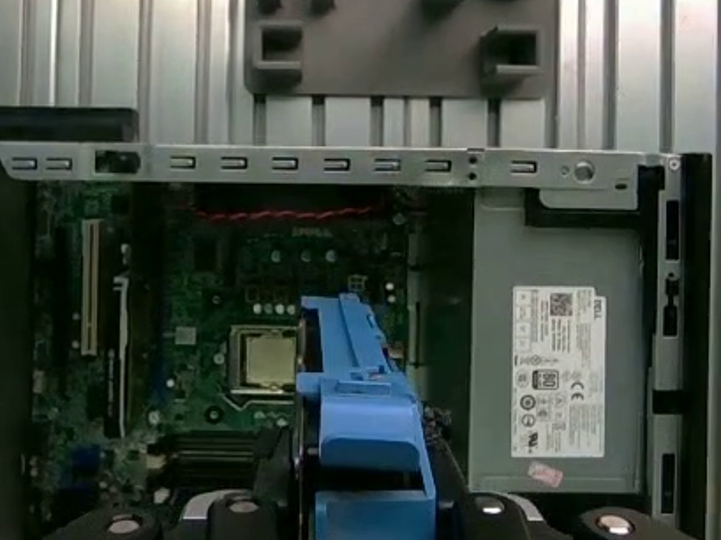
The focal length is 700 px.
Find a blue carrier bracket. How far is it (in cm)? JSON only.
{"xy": [374, 532], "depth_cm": 11.9}
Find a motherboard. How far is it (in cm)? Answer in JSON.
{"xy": [166, 288], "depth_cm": 45.4}
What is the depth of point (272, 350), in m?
0.451
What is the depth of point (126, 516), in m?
0.107
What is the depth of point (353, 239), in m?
0.456
